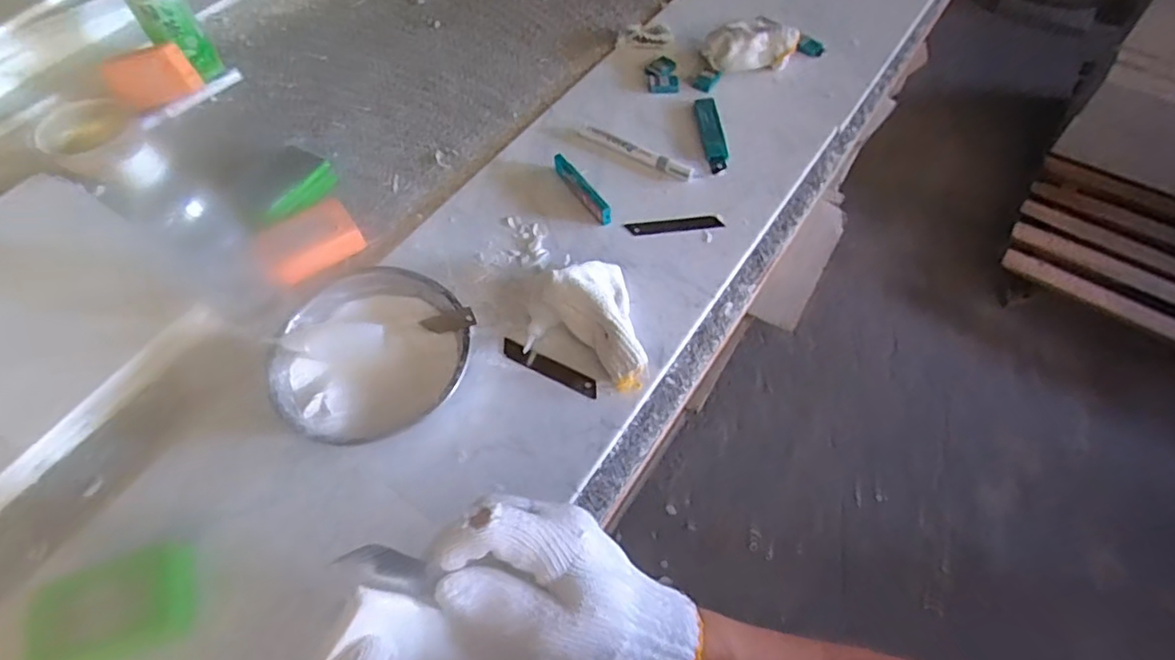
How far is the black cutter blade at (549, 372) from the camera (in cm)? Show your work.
Endpoints: (502, 345), (596, 391)
Real span ~ 9.4 cm
Apparent span = sqrt((596 - 502)**2 + (391 - 345)**2) = 105 px
Focal length ~ 600 px
Depth = focal length * real span / apparent span = 600 * 9.4 / 105 = 53.7 cm
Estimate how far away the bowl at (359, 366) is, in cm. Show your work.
Endpoints: (268, 357), (469, 357)
Real span ~ 17.4 cm
Apparent span = 469 - 268 = 201 px
Depth = focal length * real span / apparent span = 600 * 17.4 / 201 = 51.9 cm
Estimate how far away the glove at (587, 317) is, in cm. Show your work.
Endpoints: (617, 265), (617, 390)
Real span ~ 11.2 cm
Apparent span = 390 - 265 = 125 px
Depth = focal length * real span / apparent span = 600 * 11.2 / 125 = 53.8 cm
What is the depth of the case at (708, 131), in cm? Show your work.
Endpoints: (701, 98), (721, 171)
Real span ~ 8.8 cm
Apparent span = sqrt((721 - 701)**2 + (171 - 98)**2) = 76 px
Depth = focal length * real span / apparent span = 600 * 8.8 / 76 = 69.5 cm
